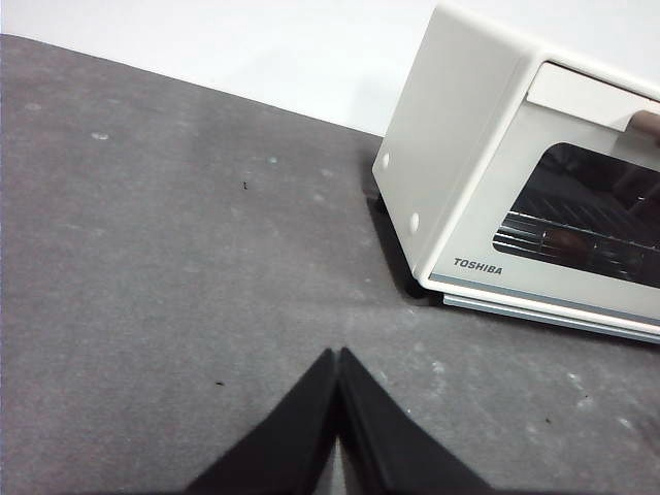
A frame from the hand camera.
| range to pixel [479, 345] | 0.364 m. |
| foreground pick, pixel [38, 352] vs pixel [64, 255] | Pixel [38, 352]. |
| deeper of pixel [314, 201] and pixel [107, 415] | Pixel [314, 201]. |
